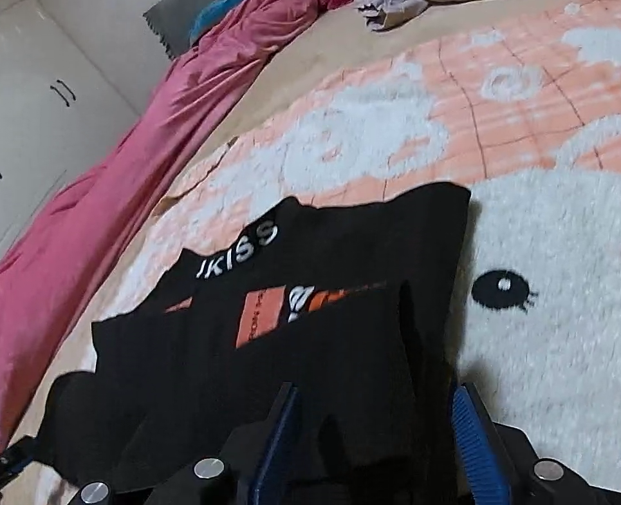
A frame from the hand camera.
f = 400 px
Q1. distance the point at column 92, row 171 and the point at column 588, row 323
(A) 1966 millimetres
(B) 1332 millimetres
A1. B

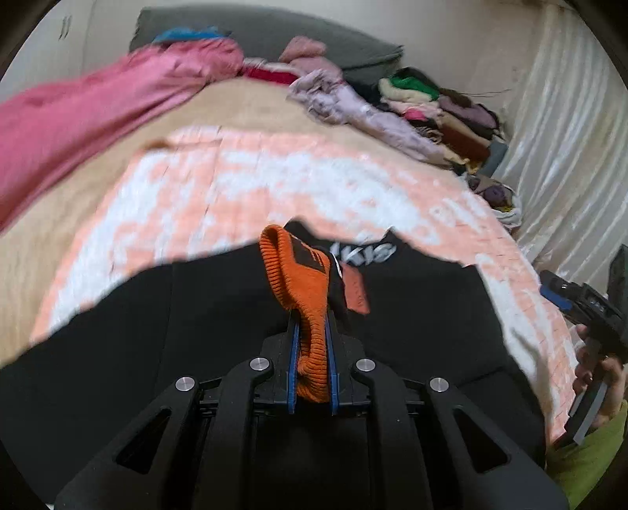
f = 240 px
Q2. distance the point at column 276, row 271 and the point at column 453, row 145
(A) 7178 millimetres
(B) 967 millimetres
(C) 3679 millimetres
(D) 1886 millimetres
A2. D

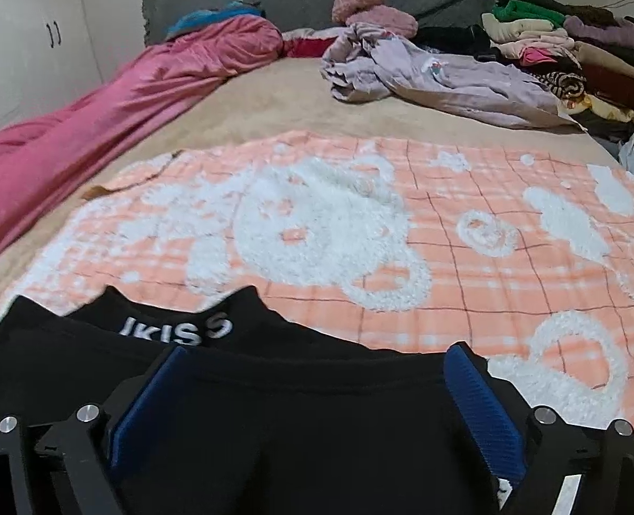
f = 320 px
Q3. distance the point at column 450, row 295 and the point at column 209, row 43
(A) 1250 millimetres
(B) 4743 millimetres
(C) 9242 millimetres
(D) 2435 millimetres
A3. A

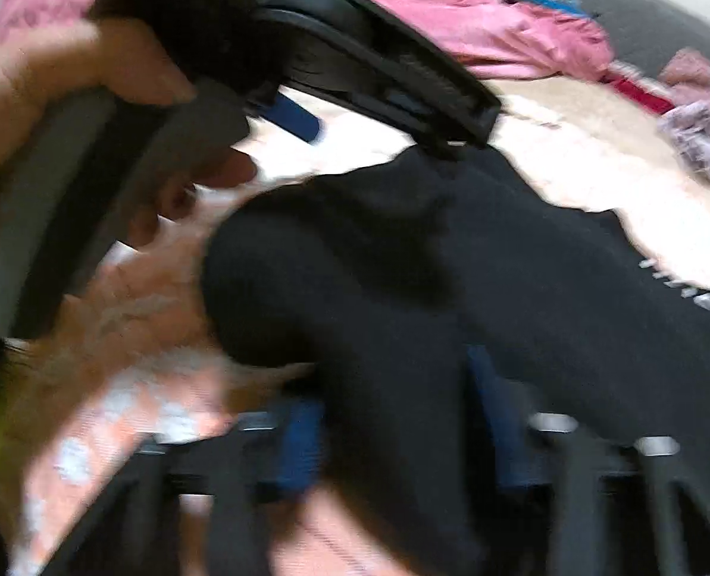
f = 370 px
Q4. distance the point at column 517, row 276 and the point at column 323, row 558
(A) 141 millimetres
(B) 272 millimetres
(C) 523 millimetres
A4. A

